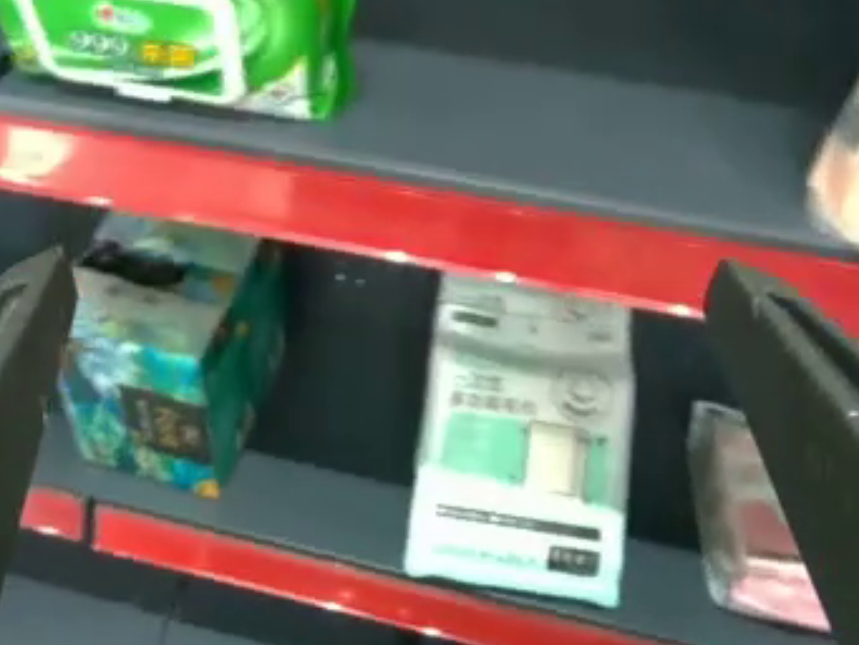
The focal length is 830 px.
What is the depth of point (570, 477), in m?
0.690
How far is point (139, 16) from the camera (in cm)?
40.3
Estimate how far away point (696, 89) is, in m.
0.490
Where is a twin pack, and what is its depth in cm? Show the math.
Location: (517, 522)
Edge pixels: (424, 427), (629, 454)
Size in the image = sqrt((629 - 424)**2 + (454 - 427)**2) = 207 px
Actual size ~ 17.3 cm
Depth = focal length * actual size / size in the image = 830 * 17.3 / 207 = 69.4 cm
